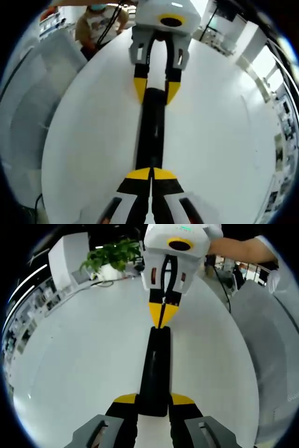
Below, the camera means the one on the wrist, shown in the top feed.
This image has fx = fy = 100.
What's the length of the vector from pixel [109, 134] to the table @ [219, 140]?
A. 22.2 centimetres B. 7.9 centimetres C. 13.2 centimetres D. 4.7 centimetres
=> A
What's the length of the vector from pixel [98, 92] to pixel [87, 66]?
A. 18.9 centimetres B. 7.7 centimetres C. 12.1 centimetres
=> C
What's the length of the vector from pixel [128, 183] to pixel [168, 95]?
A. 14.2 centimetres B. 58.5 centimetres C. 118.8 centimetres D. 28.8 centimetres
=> A
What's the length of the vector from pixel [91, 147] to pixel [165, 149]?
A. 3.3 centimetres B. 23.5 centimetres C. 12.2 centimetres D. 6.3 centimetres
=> C
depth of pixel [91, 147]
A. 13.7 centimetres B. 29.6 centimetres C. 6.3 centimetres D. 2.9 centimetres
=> A
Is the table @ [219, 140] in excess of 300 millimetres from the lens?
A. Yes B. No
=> B
